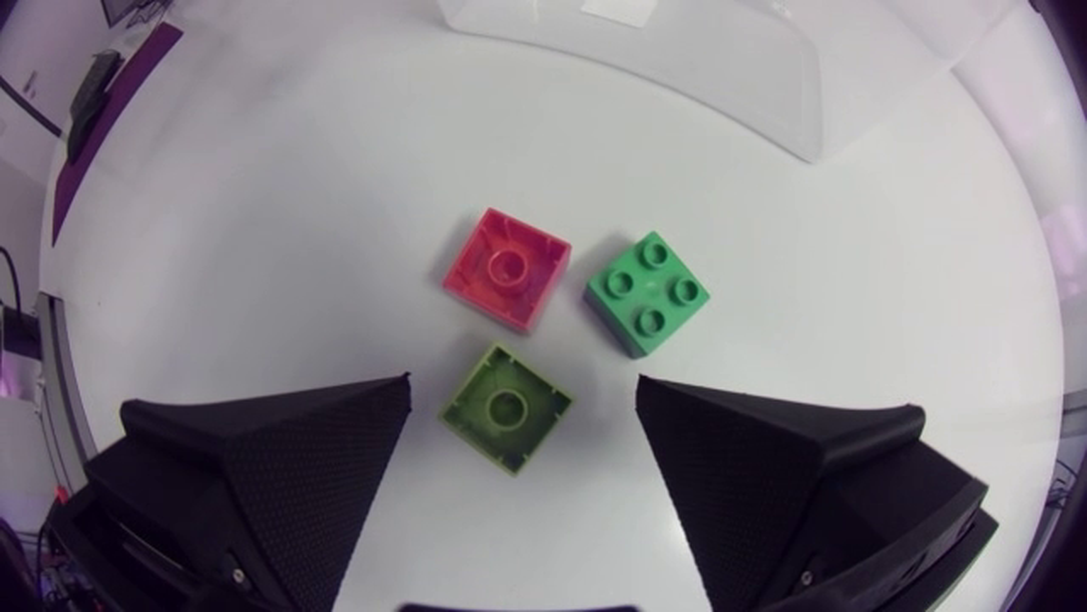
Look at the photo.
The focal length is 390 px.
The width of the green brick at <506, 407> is 30 mm.
